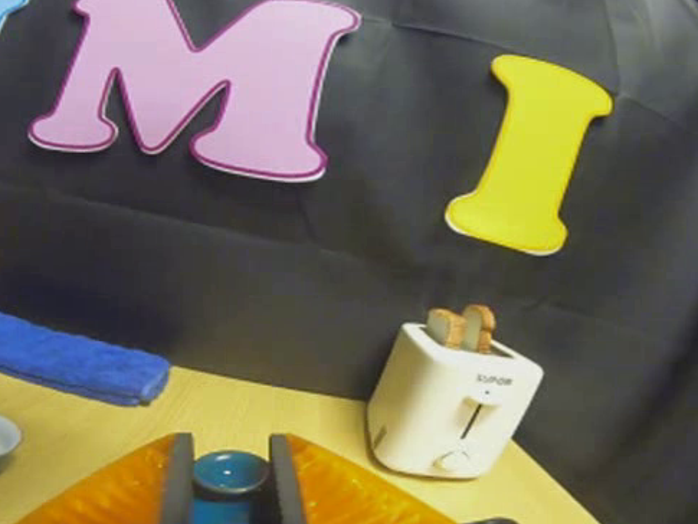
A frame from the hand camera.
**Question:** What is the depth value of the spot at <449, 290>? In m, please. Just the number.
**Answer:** 0.537

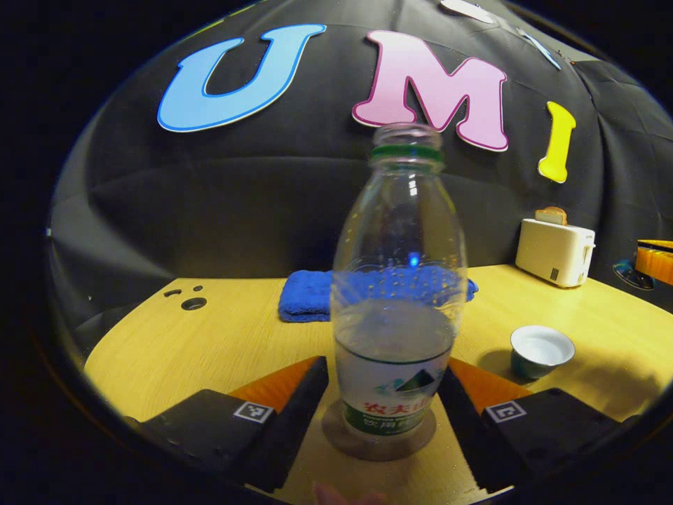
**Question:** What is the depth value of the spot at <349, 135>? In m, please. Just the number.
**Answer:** 0.334

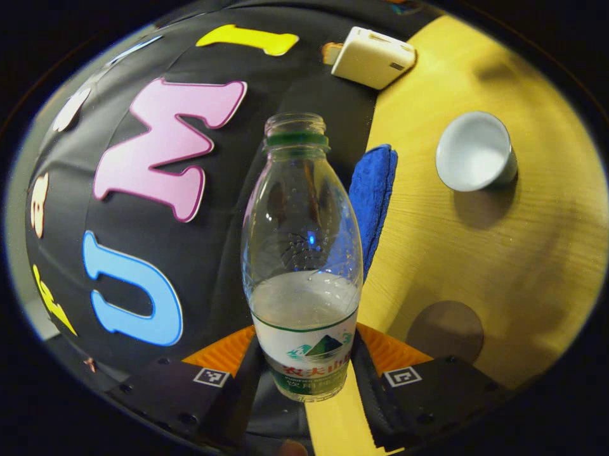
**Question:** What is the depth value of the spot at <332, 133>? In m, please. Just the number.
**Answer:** 0.434

